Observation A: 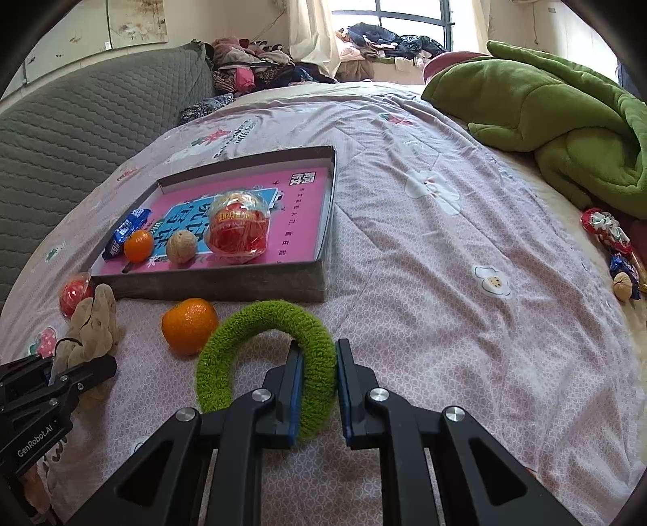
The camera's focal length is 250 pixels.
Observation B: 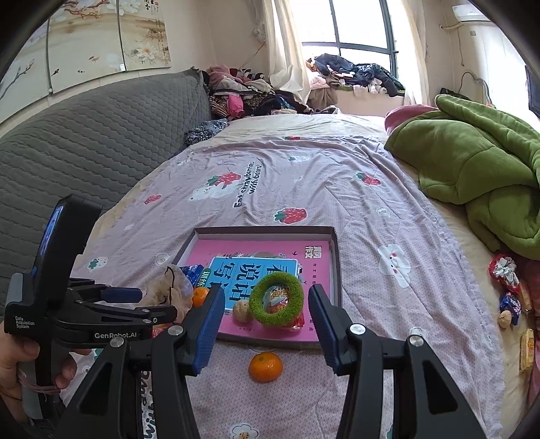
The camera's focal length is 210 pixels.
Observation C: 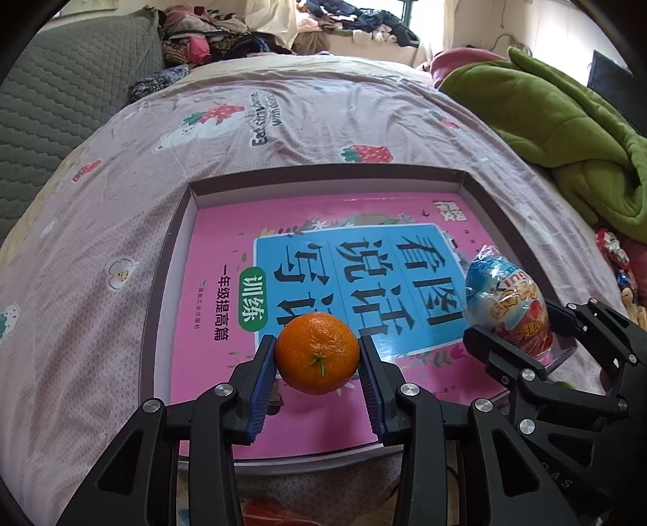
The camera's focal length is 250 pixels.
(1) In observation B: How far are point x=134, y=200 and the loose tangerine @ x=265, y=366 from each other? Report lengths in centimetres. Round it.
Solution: 73 cm
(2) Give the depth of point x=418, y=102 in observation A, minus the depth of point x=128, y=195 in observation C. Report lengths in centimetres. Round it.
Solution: 25 cm
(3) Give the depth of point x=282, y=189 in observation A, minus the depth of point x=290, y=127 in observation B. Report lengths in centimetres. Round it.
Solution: -82 cm
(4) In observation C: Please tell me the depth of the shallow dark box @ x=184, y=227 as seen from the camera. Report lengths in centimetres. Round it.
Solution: 20 cm
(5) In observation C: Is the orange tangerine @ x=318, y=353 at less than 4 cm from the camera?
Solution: nope
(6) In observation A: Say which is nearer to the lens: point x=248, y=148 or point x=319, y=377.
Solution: point x=319, y=377
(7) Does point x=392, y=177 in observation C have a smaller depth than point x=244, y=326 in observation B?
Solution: yep
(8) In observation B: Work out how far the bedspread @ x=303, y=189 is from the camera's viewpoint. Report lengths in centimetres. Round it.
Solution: 53 cm
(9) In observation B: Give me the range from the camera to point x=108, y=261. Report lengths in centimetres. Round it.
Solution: 42 cm
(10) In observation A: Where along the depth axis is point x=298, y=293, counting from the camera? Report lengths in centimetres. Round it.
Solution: 16 cm
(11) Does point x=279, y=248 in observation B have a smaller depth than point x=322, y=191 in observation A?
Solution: nope
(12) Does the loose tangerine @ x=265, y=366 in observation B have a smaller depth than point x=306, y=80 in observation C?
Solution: yep
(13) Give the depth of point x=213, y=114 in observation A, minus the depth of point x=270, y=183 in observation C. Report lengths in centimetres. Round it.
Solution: 48 cm
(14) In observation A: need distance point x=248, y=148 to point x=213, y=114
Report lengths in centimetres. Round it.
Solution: 55 cm
